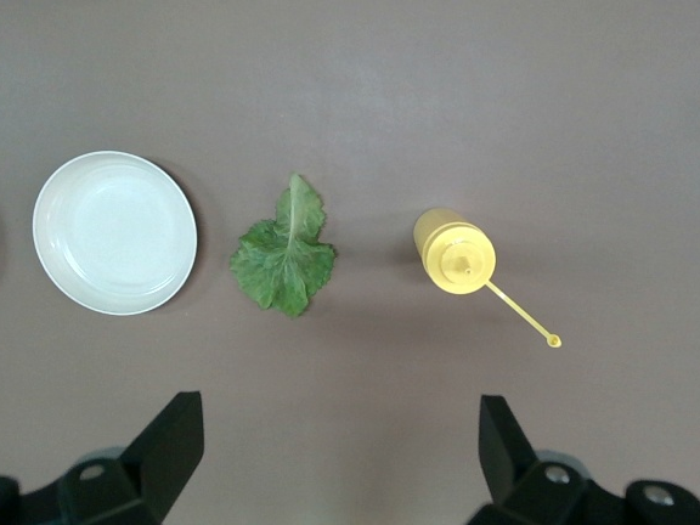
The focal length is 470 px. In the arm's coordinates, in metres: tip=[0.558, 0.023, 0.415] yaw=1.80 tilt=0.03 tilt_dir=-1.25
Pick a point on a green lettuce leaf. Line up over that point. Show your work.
Green lettuce leaf: pixel (281, 264)
Spot straight below the gripper: (373, 243)
Offset right in the image ~ -0.111 m
Offset up in the image ~ -0.021 m
Image right, in the arm's axes = (cos(yaw), sin(yaw)) = (cos(1.80), sin(1.80)) = (-0.227, 0.974)
Image up, in the arm's axes = (-sin(yaw), cos(yaw)) = (-0.974, -0.227)
Move = offset right * image right + offset up * image up = -0.111 * (-0.227, 0.974) + (-0.021) * (-0.974, -0.227) = (0.046, -0.103) m
Goal = tip + move = (0.558, 0.023) + (0.046, -0.103) = (0.604, -0.080) m
Length of the move = sqrt(0.046**2 + (-0.103)**2) = 0.113 m
Already lined up (within 0.02 m)? 0.113 >= 0.02, so no
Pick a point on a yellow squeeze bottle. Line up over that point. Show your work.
Yellow squeeze bottle: pixel (456, 252)
Spot straight below the gripper: (373, 243)
Offset right in the image ~ 0.075 m
Offset up in the image ~ 0.015 m
Image right, in the arm's axes = (cos(yaw), sin(yaw)) = (cos(1.80), sin(1.80)) = (-0.227, 0.974)
Image up, in the arm's axes = (-sin(yaw), cos(yaw)) = (-0.974, -0.227)
Move = offset right * image right + offset up * image up = 0.075 * (-0.227, 0.974) + 0.015 * (-0.974, -0.227) = (-0.032, 0.070) m
Goal = tip + move = (0.558, 0.023) + (-0.032, 0.070) = (0.526, 0.093) m
Length of the move = sqrt((-0.032)**2 + 0.070**2) = 0.077 m
Already lined up (within 0.02 m)? 0.077 >= 0.02, so no
